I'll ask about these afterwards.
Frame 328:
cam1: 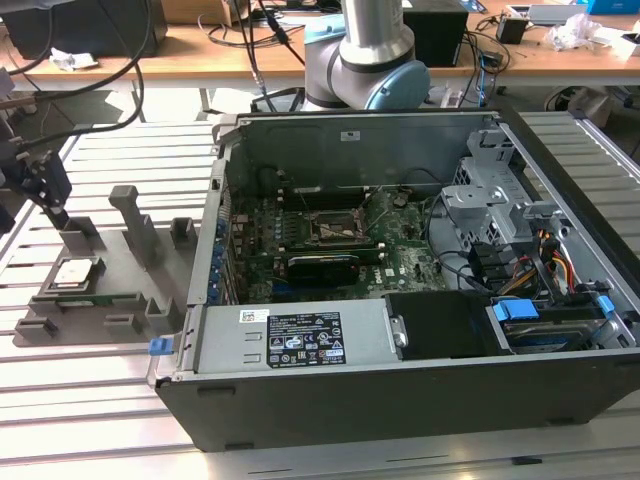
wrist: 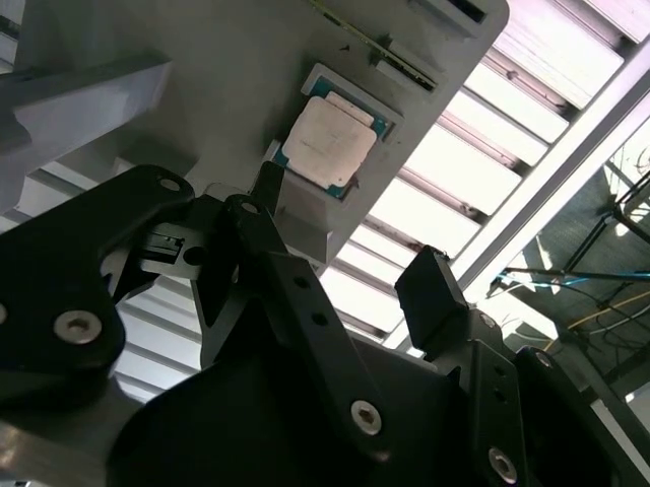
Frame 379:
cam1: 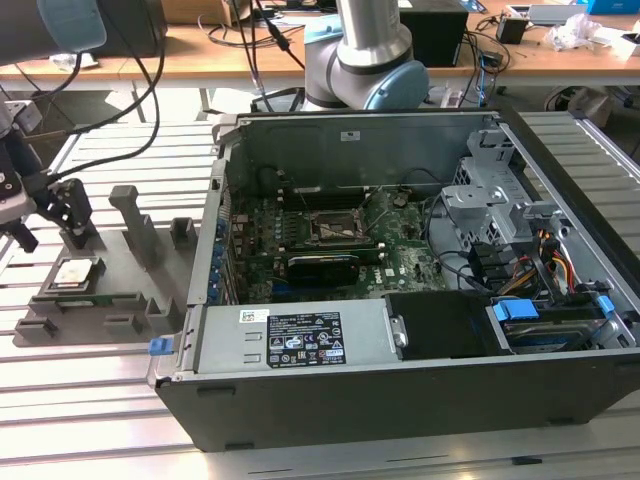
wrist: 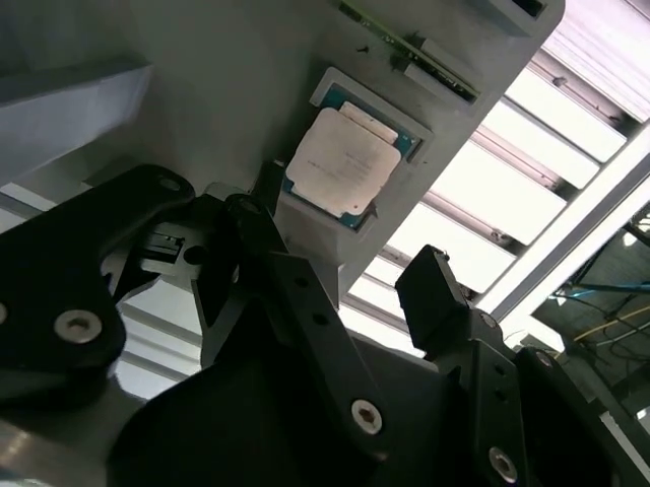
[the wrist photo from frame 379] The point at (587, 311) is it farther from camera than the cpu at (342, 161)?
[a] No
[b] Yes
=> [b]
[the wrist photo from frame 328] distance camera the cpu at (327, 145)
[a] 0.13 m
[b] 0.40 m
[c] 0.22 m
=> [c]
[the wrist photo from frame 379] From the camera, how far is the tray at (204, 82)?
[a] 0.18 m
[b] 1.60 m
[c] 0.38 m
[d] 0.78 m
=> [a]
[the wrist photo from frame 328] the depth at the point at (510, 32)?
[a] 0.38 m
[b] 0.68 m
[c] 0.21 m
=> [c]
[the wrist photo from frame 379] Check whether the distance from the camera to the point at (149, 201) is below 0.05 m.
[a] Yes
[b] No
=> [b]
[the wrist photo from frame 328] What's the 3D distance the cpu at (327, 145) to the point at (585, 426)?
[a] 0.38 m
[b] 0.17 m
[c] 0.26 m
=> [b]
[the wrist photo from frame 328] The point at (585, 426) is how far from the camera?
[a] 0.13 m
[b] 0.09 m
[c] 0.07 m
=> [b]
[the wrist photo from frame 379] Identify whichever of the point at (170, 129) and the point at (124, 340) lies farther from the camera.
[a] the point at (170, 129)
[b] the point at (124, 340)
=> [a]
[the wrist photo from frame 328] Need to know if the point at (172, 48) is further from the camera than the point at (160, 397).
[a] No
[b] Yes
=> [b]
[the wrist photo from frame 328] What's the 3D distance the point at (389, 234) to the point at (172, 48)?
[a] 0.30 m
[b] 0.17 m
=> [b]
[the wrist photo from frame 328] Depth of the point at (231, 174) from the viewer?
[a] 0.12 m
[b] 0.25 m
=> [b]
